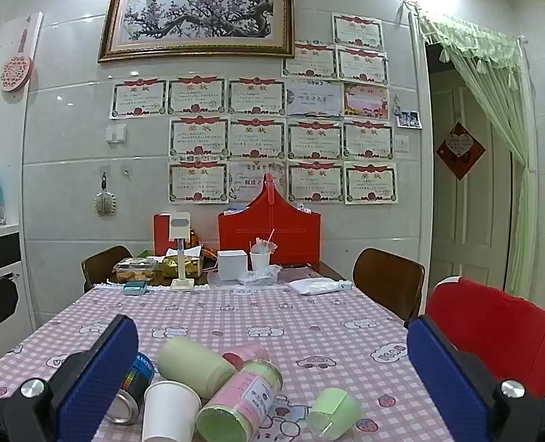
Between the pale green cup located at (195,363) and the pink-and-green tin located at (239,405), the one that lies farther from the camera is the pale green cup.
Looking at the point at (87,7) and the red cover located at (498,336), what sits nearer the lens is the red cover located at (498,336).
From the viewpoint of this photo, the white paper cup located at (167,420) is 31.5cm away.
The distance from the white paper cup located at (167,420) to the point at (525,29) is 278.2cm.
